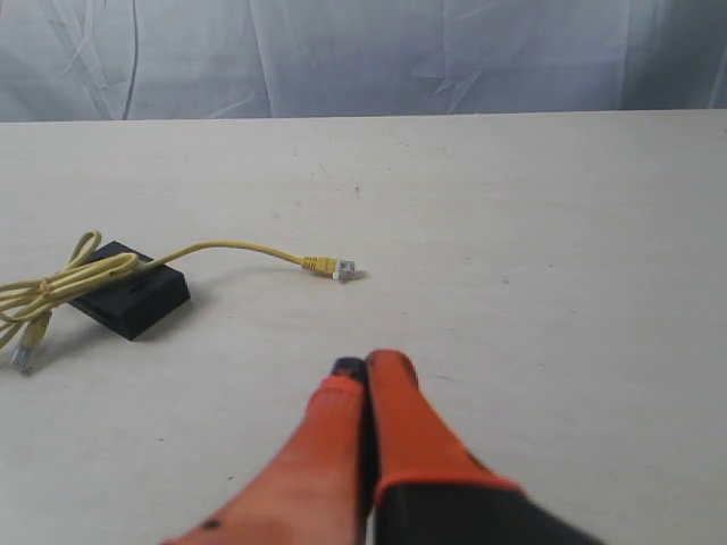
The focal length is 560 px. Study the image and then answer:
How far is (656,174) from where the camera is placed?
0.51 metres

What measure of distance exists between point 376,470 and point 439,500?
3.8 centimetres

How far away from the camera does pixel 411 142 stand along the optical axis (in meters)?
0.60

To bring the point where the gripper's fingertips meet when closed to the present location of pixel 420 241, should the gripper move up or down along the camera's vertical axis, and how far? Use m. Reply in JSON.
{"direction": "up", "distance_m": 0.040}

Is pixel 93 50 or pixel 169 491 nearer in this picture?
pixel 169 491

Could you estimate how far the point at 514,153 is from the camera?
1.846 ft

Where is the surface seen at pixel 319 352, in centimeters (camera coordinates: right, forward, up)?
(-2.8, 36.4, -6.7)

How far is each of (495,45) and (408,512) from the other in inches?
28.58

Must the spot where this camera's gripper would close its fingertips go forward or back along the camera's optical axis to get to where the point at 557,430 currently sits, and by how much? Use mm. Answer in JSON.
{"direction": "forward", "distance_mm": 184}

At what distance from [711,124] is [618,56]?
0.16 m

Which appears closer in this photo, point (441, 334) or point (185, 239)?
point (441, 334)

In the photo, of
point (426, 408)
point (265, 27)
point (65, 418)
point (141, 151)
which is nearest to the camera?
point (426, 408)

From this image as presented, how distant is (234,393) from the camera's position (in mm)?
342

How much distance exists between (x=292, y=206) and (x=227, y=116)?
1.283ft

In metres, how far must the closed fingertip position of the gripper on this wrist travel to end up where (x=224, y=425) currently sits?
0.23

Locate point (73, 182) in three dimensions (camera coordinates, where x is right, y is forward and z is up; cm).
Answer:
(-30.1, 58.7, 7.0)

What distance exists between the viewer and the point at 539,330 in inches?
14.32

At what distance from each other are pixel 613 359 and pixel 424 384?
116 millimetres

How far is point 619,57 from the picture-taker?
2.263 ft

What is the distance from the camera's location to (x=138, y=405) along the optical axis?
1.117ft

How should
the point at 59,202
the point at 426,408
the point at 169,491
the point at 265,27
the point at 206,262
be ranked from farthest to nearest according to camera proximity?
the point at 265,27 > the point at 59,202 > the point at 206,262 > the point at 169,491 > the point at 426,408

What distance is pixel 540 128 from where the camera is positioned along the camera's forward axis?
0.61 metres

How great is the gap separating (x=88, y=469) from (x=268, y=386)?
0.10 metres

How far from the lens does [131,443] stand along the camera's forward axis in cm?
31.9

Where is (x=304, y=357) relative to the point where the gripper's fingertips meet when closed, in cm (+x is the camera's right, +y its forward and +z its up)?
(-3.9, 24.2, -3.6)

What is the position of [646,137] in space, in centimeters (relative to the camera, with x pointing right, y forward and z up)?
(28.6, 56.8, 11.2)
